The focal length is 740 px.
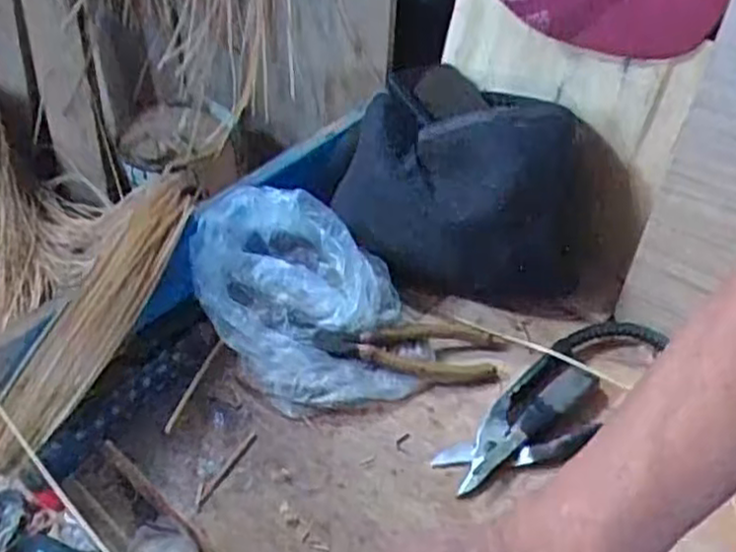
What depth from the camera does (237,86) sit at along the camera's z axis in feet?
3.38

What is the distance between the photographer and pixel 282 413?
1.932ft

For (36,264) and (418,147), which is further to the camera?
(36,264)

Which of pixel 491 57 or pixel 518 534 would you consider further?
pixel 491 57

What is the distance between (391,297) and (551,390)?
0.15 meters

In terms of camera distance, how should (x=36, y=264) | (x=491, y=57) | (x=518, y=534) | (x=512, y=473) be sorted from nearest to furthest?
(x=518, y=534) < (x=512, y=473) < (x=491, y=57) < (x=36, y=264)

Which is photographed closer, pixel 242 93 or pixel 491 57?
pixel 491 57

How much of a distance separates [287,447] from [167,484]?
9.3 cm

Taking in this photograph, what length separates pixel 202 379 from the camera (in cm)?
61.6

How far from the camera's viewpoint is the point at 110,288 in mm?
543

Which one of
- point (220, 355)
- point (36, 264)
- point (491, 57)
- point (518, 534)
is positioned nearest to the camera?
point (518, 534)

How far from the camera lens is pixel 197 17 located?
1.01 meters

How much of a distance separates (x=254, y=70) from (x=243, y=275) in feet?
1.47

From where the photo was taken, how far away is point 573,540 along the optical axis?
0.30 metres

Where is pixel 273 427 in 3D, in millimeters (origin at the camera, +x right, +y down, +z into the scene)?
(-75, 120, 584)

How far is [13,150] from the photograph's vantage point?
127.7 centimetres

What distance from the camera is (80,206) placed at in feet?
4.12

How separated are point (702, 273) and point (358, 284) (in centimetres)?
27.7

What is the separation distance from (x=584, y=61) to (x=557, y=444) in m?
0.32

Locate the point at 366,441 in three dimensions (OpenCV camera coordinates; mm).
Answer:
(-1, 128, 569)

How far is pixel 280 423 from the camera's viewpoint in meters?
0.58

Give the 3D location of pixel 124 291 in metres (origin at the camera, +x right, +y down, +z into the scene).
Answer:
(-0.181, 0.011, 0.548)

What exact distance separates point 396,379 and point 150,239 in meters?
0.23
